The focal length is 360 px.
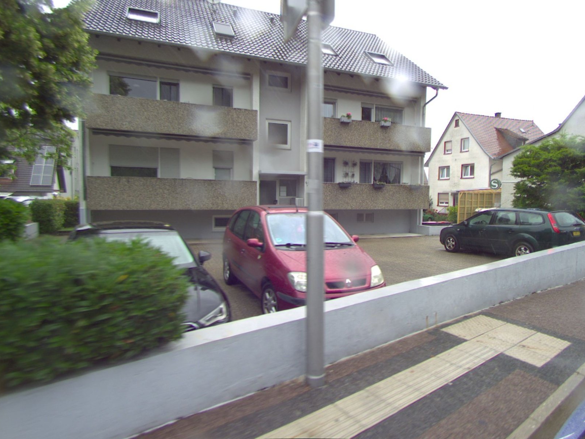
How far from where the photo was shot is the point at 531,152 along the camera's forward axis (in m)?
11.4

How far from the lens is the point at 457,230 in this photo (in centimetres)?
1181

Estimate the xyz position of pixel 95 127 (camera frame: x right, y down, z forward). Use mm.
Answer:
(-6939, -3124, 13080)

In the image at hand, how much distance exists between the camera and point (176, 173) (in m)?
15.4

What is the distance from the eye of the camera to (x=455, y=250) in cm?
1201

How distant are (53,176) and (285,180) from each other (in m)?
40.6

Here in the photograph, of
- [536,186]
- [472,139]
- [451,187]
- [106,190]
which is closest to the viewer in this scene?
[536,186]

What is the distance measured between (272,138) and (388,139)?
617 cm

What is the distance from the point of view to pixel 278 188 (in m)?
17.0

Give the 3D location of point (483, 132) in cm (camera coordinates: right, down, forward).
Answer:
(1874, -821, 3468)

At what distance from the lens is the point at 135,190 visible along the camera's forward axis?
13403 mm

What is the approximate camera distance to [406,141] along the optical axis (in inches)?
673

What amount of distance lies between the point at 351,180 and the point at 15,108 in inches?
464

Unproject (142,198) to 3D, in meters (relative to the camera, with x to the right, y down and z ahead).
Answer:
(-5.45, -0.74, 13.51)

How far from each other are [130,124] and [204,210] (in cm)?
439

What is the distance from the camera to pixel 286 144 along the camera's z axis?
1695cm

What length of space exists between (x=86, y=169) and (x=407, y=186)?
13.6m

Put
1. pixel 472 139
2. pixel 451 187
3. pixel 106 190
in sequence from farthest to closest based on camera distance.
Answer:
pixel 451 187 > pixel 472 139 > pixel 106 190

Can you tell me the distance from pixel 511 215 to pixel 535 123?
3618 cm

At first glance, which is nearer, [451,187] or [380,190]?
[380,190]

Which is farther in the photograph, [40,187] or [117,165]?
[40,187]

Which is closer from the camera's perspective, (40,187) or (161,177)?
(161,177)

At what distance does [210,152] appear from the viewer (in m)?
15.8
